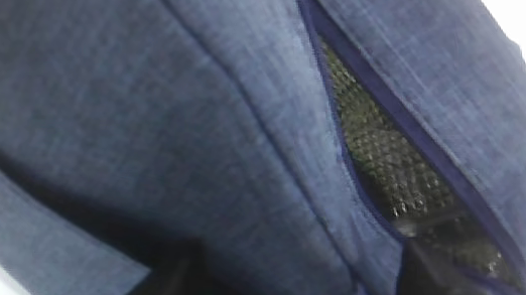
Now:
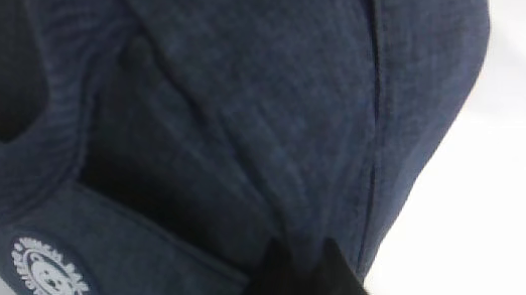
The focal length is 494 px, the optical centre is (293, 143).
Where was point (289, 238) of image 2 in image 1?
moved
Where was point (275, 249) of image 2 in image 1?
on the gripper
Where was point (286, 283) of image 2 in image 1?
on the gripper
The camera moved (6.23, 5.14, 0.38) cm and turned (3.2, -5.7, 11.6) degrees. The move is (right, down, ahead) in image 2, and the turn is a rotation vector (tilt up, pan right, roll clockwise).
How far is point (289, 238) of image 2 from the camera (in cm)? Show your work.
Match in image 1: it moved, so can't triangulate
Depth ≈ 10.7 cm
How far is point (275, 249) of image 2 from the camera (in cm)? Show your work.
Match in image 1: it moves with the camera, so can't triangulate
Depth ≈ 10.8 cm
